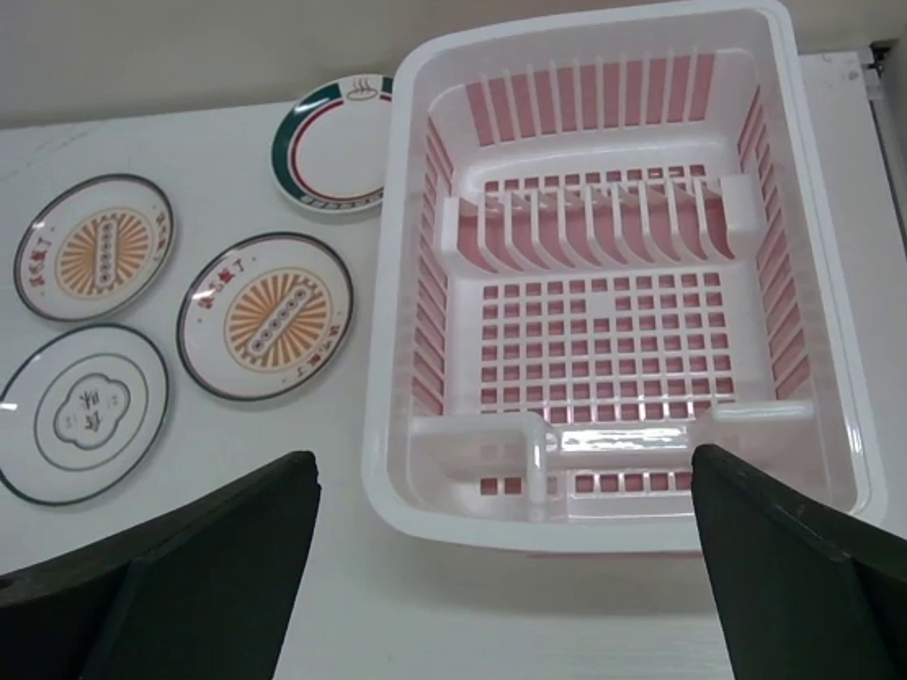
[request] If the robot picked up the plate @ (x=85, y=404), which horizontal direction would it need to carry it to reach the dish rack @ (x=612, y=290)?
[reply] right
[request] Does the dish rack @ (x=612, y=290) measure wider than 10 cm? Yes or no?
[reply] yes
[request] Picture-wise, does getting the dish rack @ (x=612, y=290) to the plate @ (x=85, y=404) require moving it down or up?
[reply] down
